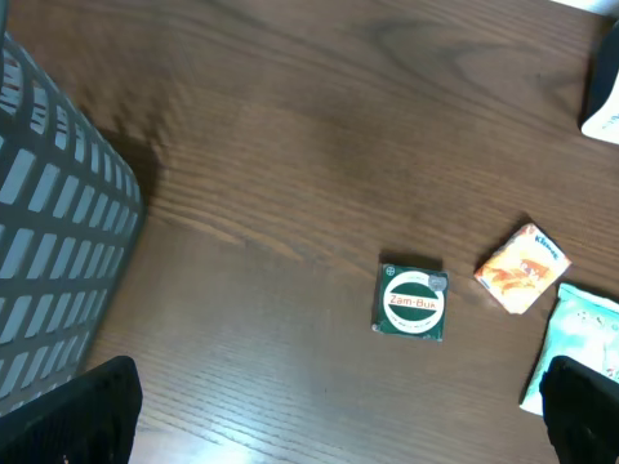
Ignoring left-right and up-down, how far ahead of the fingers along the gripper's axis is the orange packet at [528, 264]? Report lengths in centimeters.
26.9 cm from the fingertips.

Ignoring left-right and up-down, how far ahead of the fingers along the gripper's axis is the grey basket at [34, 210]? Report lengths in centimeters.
12.4 cm from the fingertips.

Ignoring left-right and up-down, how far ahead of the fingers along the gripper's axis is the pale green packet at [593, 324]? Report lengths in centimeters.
24.2 cm from the fingertips.

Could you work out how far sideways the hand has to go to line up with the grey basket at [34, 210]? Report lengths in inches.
From here, 6.0 in left.

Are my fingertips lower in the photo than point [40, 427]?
No.

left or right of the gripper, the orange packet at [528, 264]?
Going by the photo, right.

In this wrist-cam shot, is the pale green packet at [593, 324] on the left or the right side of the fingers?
That's right.

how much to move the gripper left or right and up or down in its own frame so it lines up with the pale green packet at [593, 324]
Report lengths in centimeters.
Go 24.2 cm right and 17.6 cm down.

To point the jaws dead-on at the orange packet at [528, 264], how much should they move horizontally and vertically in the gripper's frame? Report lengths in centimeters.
It's 18.1 cm right and 12.8 cm down in the gripper's frame.

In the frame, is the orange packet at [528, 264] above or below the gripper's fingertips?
In the frame, the orange packet at [528, 264] is above the gripper's fingertips.

